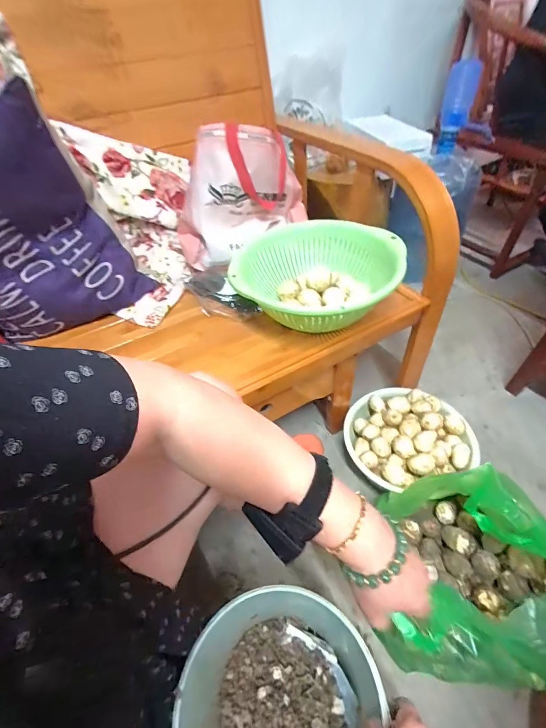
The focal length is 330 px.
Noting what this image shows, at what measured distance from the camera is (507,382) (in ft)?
3.040

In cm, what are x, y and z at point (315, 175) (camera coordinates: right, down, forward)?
(13.7, -61.0, 108.2)

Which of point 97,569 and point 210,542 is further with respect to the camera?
point 210,542

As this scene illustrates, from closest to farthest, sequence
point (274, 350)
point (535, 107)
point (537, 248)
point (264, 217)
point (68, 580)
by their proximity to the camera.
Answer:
point (68, 580) → point (274, 350) → point (264, 217) → point (535, 107) → point (537, 248)

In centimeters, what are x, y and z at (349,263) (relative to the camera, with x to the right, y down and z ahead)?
(15.8, -20.8, 68.8)

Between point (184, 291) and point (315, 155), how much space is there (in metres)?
0.628

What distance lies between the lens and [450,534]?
23.92 inches

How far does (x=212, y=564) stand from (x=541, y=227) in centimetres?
148.8

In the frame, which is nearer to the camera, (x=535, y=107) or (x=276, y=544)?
(x=276, y=544)

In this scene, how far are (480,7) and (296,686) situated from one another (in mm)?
1707

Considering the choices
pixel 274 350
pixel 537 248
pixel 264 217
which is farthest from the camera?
pixel 537 248

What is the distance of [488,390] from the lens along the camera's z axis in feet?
2.979

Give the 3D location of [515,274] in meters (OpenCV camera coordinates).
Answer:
(0.915, -0.339, 1.260)

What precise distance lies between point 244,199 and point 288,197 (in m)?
0.105

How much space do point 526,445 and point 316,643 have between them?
647 millimetres

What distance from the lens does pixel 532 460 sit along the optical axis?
0.769m

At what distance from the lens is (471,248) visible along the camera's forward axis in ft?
4.249

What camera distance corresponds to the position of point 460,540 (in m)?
0.592

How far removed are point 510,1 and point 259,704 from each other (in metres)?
1.925

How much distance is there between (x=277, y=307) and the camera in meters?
0.512

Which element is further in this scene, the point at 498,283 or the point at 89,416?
the point at 498,283

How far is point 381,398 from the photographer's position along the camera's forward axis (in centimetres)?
81.0

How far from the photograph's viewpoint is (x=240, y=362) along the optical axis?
58.4 cm
